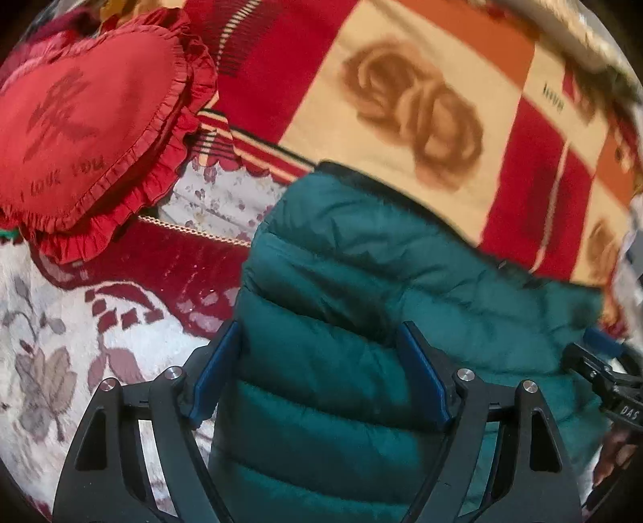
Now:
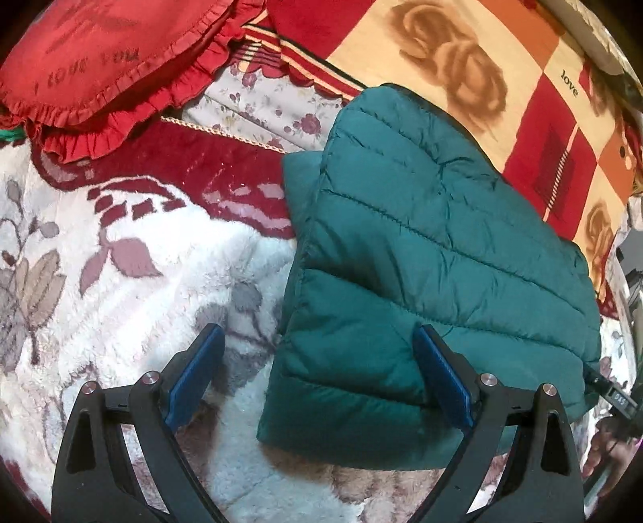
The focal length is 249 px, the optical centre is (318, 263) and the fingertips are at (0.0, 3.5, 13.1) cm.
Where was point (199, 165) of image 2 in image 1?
[174, 269]
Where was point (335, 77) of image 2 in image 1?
[289, 162]
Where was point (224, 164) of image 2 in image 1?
[197, 266]
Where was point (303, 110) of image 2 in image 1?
[263, 202]
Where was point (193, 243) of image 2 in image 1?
[170, 356]
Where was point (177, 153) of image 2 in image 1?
[155, 255]
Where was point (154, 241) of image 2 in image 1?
[140, 353]
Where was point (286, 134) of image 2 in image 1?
[251, 228]
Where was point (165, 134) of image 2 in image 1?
[143, 235]
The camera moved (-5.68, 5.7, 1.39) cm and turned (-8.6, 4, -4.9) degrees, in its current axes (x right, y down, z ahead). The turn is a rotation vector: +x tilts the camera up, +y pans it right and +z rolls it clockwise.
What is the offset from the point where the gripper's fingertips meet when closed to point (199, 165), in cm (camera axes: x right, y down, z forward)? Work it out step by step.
Same point in image 1: (174, 269)
Lens distortion: too large to triangulate
Estimated depth ≈ 22.2 cm
Right of the camera ≈ -12.3 cm
Down from the camera ≈ -10.2 cm
Offset = (right, down, depth) − fingertips = (-12.3, -10.2, 22.2) − (0.0, 3.5, 13.1) = (-12.3, -13.7, 9.1) cm
Would the fingertips close on that exact spot? no
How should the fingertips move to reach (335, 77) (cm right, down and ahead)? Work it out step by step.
Same point in image 1: (289, 162)
Lens distortion: too large to triangulate
Estimated depth ≈ 22.1 cm
Right of the camera ≈ 1.9 cm
Down from the camera ≈ -20.9 cm
Offset = (right, down, depth) − fingertips = (1.9, -20.9, 22.1) − (0.0, 3.5, 13.1) = (1.9, -24.4, 9.0) cm
Would the fingertips close on that exact spot? no
